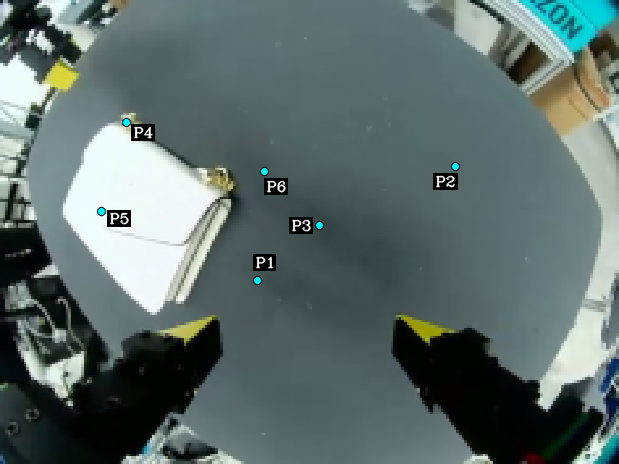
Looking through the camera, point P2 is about 223 mm away.
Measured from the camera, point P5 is 188 mm away.
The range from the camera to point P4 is 213 mm.
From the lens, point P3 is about 232 mm away.
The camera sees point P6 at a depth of 237 mm.
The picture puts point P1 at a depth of 235 mm.
